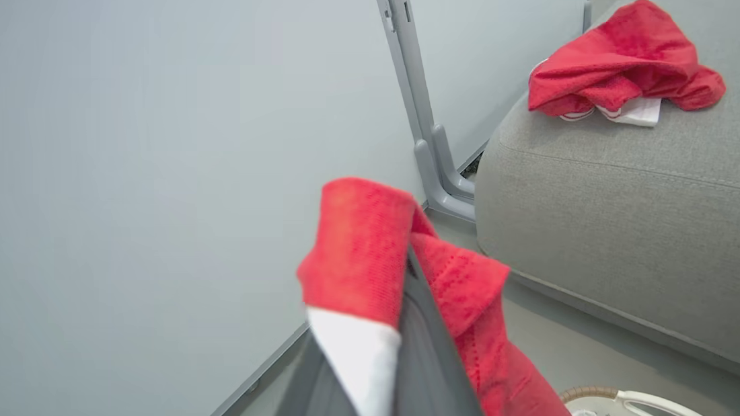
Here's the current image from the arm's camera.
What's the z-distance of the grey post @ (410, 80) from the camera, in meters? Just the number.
0.714

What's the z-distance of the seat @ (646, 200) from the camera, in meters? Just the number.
0.353

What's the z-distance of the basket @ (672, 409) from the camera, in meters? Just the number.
0.304

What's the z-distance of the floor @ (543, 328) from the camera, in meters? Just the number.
0.541

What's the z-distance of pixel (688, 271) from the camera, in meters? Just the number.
0.346

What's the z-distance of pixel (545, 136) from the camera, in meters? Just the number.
0.443

